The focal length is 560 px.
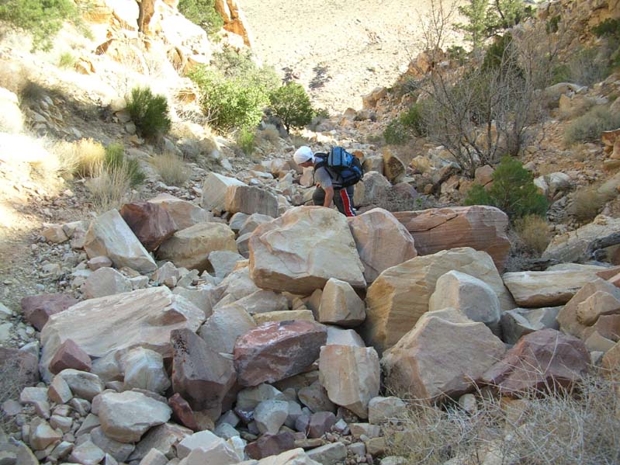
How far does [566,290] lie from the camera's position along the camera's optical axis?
431 centimetres

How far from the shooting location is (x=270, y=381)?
364cm

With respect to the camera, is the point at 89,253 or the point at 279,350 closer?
the point at 279,350

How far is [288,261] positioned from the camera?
463 cm

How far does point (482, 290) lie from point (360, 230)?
55.9 inches

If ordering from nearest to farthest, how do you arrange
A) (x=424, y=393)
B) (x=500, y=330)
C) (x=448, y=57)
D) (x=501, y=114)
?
(x=424, y=393), (x=500, y=330), (x=501, y=114), (x=448, y=57)

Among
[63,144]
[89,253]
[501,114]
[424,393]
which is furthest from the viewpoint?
[501,114]

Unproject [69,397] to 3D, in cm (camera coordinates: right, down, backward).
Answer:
(-143, 98, -332)

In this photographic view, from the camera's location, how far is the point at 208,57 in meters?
19.1

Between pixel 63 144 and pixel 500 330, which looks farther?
pixel 63 144

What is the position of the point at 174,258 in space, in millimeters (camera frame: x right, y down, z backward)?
(-1542, 301, -6396)

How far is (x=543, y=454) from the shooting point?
79.9 inches

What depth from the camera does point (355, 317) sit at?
428cm

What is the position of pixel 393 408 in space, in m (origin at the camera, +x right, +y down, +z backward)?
(0.49, 1.03, -3.27)

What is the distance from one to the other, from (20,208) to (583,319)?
19.8ft

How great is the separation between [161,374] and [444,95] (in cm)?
916

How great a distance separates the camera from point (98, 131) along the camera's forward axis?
10.3m

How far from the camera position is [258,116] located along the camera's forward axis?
14.3 m

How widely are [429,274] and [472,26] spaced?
19109mm

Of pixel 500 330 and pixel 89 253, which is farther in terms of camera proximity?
pixel 89 253

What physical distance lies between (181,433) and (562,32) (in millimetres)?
12541

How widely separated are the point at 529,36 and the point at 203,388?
1094 cm

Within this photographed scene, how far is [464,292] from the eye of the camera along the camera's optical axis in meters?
3.86
